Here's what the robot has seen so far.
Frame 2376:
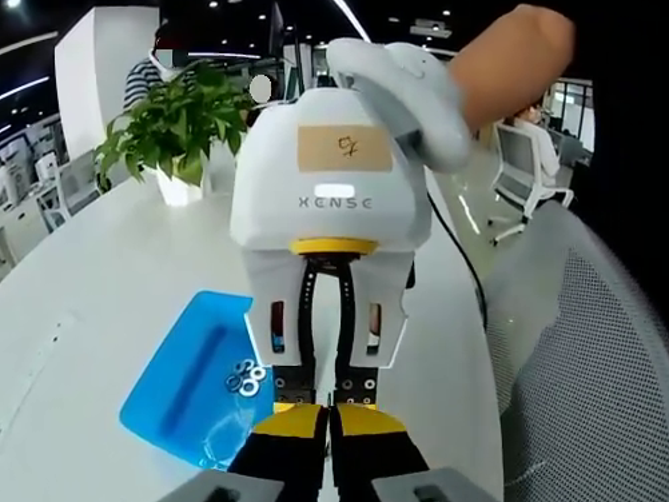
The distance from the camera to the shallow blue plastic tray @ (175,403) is 21 cm.
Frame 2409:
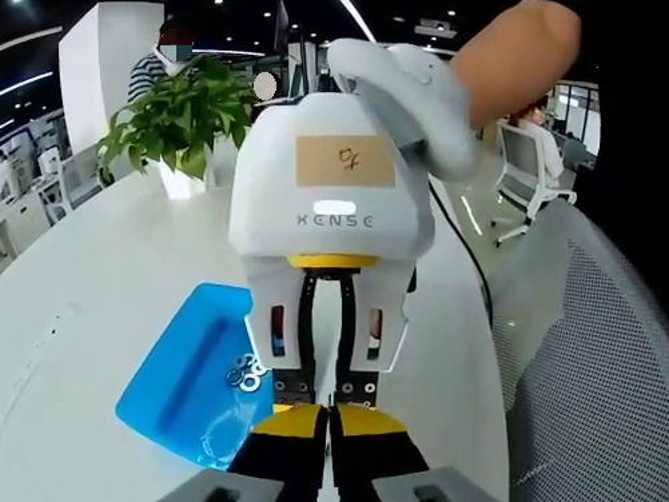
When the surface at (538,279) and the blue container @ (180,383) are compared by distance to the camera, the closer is the blue container @ (180,383).
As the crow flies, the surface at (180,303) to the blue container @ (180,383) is 13 cm.
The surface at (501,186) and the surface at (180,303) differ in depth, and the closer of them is the surface at (180,303).
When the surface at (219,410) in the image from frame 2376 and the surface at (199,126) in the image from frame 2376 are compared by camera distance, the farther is the surface at (199,126) in the image from frame 2376.
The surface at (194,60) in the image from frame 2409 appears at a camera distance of 47 cm.
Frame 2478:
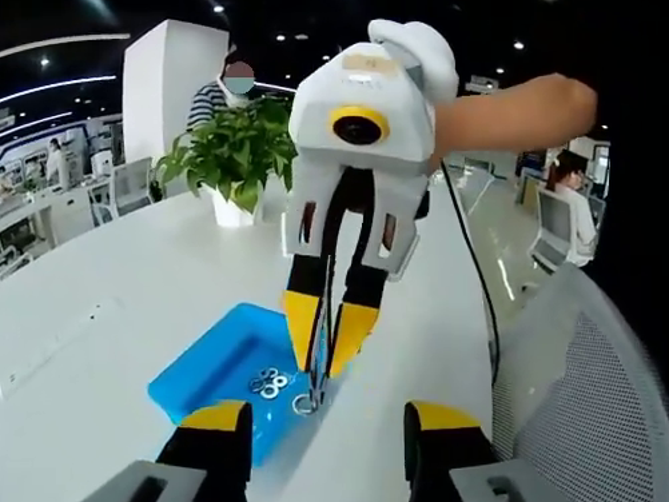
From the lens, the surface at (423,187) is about 16 cm away.
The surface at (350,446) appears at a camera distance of 22 cm.
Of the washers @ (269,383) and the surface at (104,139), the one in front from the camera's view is the washers @ (269,383).
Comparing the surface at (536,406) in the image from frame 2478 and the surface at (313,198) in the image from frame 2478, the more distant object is the surface at (536,406) in the image from frame 2478.
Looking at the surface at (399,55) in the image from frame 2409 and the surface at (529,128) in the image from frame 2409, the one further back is the surface at (529,128) in the image from frame 2409.
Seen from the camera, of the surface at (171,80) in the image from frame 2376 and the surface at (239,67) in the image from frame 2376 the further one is the surface at (239,67) in the image from frame 2376.
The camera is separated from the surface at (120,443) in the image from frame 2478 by 17 cm.
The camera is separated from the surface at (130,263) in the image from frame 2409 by 40 cm.
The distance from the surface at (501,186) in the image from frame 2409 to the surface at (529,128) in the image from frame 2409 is 55 cm.
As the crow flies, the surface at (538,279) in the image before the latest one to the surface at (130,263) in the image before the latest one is 61 cm.
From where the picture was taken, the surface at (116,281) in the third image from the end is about 38 cm away.
